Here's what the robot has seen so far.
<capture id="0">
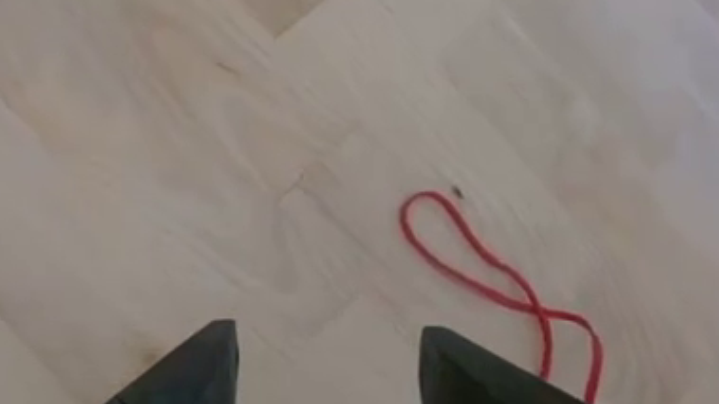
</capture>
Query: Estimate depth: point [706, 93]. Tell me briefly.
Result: Point [706, 93] lies at roughly 31.7 cm from the camera.
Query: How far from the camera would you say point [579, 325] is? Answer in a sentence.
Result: Relative to the camera, point [579, 325] sits at a depth of 25.3 cm.
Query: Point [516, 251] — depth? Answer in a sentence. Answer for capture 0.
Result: The distance between the camera and point [516, 251] comes out to 25.2 cm.
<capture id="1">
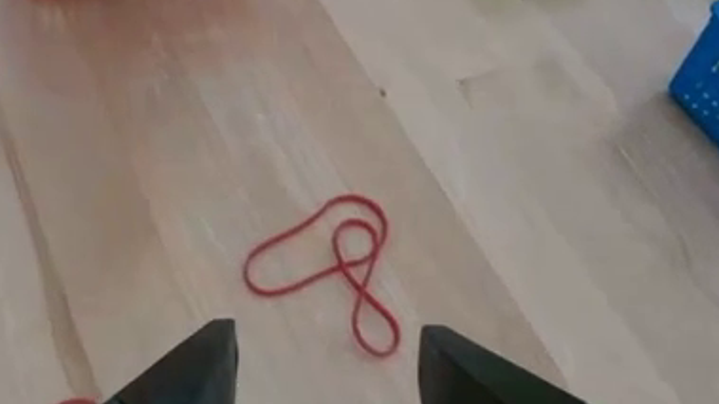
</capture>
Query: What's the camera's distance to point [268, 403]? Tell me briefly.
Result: From the lens, point [268, 403] is about 24.1 cm away.
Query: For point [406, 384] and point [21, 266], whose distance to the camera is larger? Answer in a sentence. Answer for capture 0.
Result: Between point [21, 266] and point [406, 384], the one that lies farther from the camera is point [406, 384].
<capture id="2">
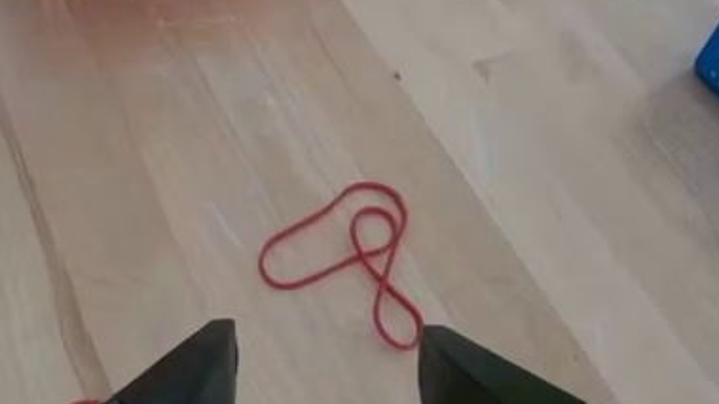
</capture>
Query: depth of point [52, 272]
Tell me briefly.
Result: From the lens, point [52, 272] is about 23.2 cm away.
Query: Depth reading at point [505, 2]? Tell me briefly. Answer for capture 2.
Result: The depth of point [505, 2] is 38.5 cm.
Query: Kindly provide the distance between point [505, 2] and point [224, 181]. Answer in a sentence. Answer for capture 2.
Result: Measured in 3D, the distance from point [505, 2] to point [224, 181] is 21.2 cm.
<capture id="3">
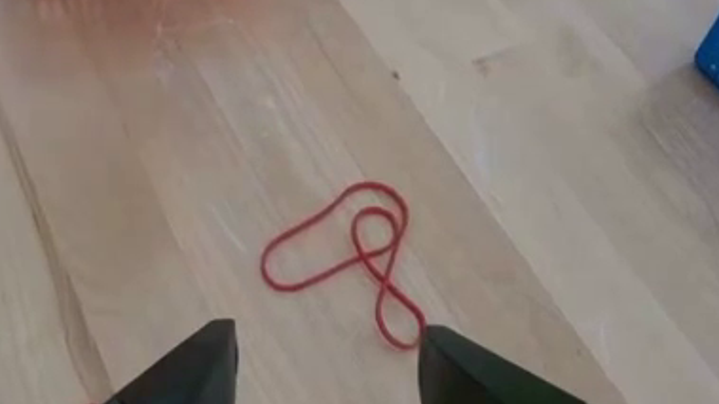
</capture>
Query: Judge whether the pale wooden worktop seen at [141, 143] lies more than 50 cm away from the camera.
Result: No
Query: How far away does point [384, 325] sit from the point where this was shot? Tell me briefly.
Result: Measured from the camera, point [384, 325] is 25.7 cm away.
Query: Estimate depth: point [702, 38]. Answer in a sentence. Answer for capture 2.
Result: Relative to the camera, point [702, 38] sits at a depth of 41.0 cm.
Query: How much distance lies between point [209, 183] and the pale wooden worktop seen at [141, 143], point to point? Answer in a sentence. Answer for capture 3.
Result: The distance separating point [209, 183] and the pale wooden worktop seen at [141, 143] is roughly 3.8 cm.
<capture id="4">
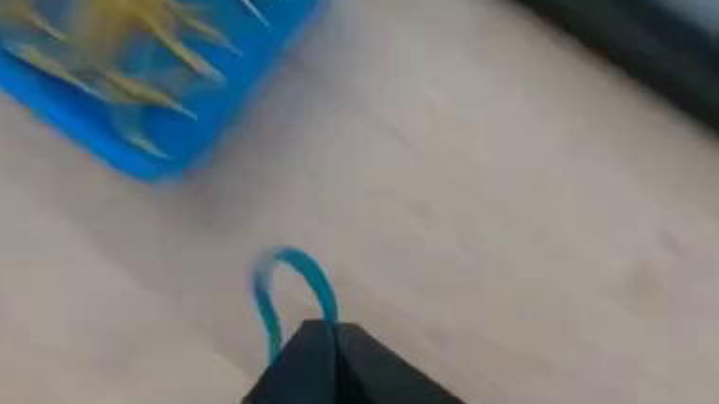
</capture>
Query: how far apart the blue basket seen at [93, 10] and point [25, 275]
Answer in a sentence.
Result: Measured in 3D, the distance from the blue basket seen at [93, 10] to point [25, 275] is 9.2 cm.
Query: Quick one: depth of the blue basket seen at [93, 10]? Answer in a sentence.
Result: Looking through the camera, the blue basket seen at [93, 10] is about 19.4 cm away.
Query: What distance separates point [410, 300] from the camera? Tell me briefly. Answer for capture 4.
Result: The depth of point [410, 300] is 20.3 cm.
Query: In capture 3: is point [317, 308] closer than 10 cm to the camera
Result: No
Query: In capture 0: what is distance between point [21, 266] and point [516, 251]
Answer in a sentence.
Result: The vector from point [21, 266] to point [516, 251] has a length of 18.2 cm.
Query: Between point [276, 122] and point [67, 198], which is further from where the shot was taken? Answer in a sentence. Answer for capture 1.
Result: When point [67, 198] and point [276, 122] are compared by camera distance, the farther is point [276, 122].
